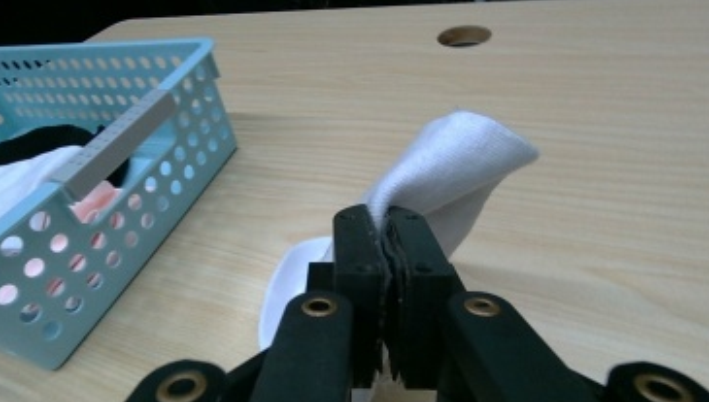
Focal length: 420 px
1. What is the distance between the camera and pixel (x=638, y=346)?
Close to 174 mm.
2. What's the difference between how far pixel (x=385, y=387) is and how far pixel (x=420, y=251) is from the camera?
Just about 92 mm.
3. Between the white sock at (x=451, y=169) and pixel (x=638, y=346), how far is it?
Somewhere around 125 mm.
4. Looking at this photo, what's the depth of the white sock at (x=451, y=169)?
About 120 mm.
